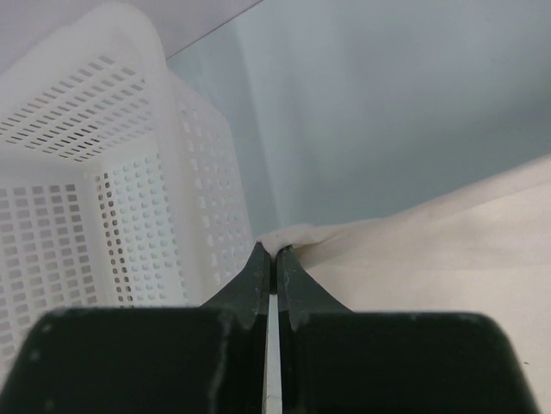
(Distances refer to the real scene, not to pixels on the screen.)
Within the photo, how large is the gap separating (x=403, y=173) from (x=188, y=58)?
0.628ft

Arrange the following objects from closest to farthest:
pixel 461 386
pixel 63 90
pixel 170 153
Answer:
pixel 461 386 < pixel 170 153 < pixel 63 90

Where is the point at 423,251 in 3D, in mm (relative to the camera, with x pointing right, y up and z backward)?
(89, -24, -216)

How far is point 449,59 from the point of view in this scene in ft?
0.63

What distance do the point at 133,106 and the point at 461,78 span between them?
0.677 feet

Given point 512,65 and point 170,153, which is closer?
point 170,153

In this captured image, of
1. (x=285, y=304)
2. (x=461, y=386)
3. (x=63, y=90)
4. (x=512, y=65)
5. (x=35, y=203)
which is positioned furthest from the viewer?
(x=35, y=203)

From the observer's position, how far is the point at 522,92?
17.7cm

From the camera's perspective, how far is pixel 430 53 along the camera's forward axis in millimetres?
196

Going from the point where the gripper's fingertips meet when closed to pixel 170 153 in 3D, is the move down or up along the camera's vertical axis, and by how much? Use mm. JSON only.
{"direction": "up", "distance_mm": 43}

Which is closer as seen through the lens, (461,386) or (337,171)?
(461,386)

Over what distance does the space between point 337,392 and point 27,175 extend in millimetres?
362

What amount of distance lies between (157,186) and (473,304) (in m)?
0.25

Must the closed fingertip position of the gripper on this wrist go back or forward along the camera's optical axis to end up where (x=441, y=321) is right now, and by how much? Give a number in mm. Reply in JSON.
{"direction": "back", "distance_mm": 113}

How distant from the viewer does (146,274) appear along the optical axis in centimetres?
31.6

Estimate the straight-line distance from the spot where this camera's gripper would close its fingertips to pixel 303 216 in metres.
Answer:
0.10

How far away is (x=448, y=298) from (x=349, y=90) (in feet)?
0.47

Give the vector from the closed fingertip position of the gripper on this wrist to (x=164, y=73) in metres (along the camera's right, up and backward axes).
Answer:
(-0.051, 0.080, -0.003)

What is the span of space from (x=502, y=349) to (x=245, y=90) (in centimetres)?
24.7

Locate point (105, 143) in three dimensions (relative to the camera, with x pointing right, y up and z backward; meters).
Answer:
(-0.149, 0.058, -0.288)

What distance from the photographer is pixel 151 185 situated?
30.1 cm

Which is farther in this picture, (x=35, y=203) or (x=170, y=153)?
(x=35, y=203)

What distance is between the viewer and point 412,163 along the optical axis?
0.20 metres

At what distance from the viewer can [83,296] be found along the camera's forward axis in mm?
329

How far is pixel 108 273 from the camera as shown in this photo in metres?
0.34

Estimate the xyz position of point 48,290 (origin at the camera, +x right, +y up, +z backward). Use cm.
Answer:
(-21.2, -7.0, -31.0)

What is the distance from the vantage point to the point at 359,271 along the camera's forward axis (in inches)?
9.11
